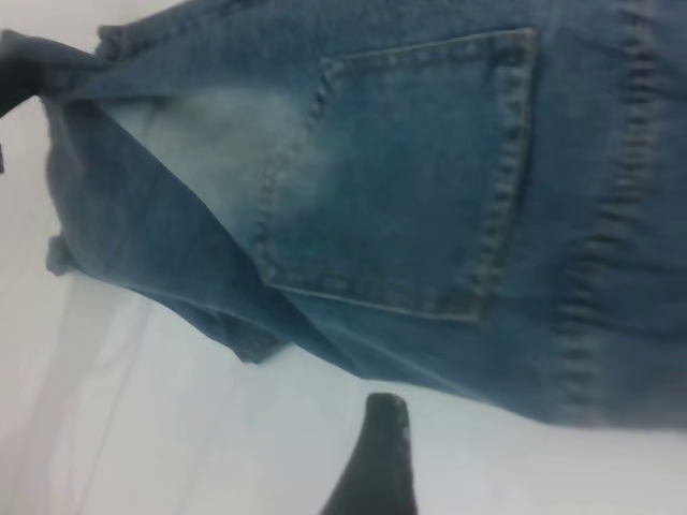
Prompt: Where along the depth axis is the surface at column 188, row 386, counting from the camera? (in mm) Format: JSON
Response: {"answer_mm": 402}

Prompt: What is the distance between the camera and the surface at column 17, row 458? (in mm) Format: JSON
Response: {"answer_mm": 534}

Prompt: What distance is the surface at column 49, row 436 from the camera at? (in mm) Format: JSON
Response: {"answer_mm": 502}

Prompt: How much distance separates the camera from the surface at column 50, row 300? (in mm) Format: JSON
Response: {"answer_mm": 521}

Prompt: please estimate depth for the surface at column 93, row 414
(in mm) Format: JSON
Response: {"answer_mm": 464}

